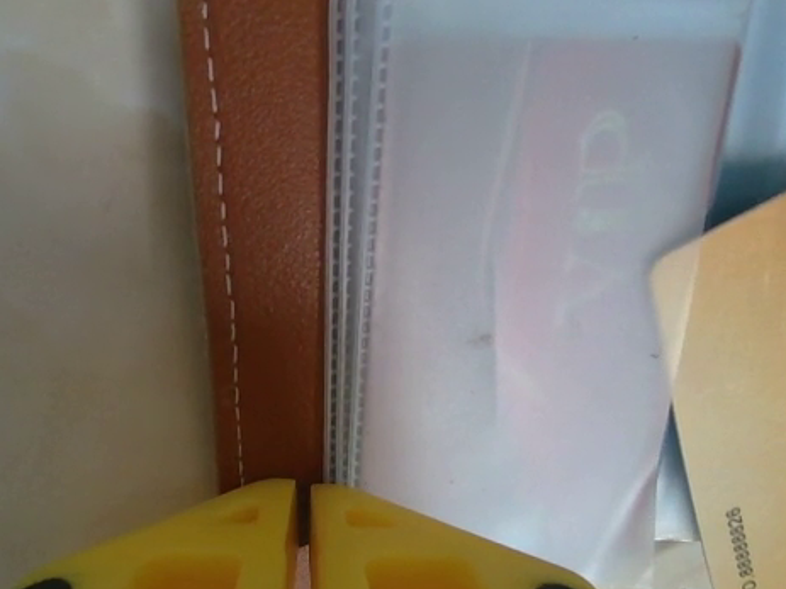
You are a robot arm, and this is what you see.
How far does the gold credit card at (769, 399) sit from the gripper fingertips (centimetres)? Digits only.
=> 8.0
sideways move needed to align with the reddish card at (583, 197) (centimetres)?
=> right by 3.6
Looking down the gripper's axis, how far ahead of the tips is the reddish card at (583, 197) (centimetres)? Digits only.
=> 1.4
